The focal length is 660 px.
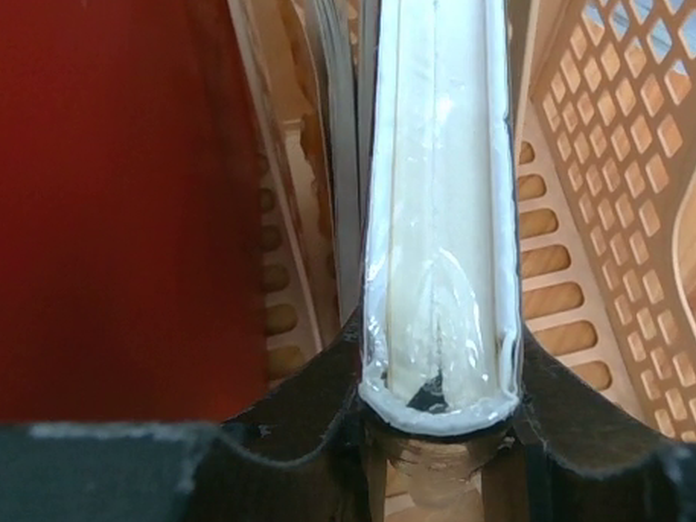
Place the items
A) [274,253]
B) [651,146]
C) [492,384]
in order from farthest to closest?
[274,253], [651,146], [492,384]

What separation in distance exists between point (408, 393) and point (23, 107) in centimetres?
6.1

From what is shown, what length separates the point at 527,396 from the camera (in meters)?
0.09

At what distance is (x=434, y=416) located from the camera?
3.26 inches

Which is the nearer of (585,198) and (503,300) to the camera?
(503,300)

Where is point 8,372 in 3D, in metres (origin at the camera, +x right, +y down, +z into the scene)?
(-0.041, 0.013, 0.087)

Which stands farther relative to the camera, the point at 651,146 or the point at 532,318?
the point at 532,318

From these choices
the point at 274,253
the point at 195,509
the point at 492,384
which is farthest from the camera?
the point at 274,253

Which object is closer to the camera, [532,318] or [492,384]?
[492,384]

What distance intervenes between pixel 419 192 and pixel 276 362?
279 millimetres

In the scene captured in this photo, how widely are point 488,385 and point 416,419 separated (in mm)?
10

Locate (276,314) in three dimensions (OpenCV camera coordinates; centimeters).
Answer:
(-3.7, 2.8, 36.3)

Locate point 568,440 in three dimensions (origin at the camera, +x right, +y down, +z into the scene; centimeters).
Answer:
(2.4, 2.0, 7.0)

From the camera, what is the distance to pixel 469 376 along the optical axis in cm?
8.4

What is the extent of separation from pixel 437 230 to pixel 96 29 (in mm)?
68

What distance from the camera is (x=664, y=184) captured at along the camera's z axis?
271mm

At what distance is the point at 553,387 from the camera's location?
8.9cm

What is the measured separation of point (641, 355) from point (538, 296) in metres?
0.07

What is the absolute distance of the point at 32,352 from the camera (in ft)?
0.31

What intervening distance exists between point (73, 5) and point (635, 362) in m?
0.31

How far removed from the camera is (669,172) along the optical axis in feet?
0.86

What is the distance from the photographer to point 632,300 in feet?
1.06

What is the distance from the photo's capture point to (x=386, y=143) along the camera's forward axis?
8.9cm
